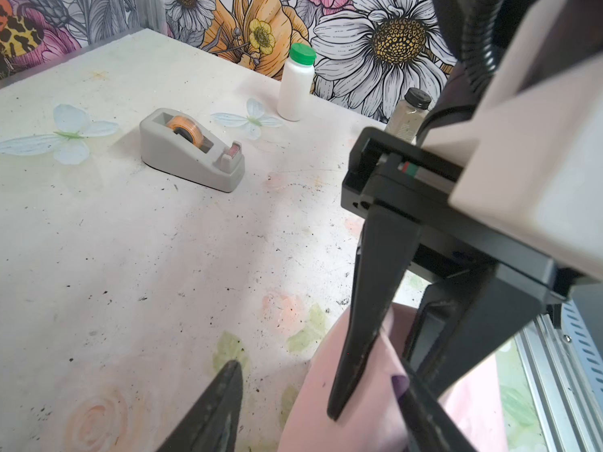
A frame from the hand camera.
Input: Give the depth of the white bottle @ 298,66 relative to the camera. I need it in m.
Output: 0.429
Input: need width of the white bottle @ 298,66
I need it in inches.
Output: 1.9
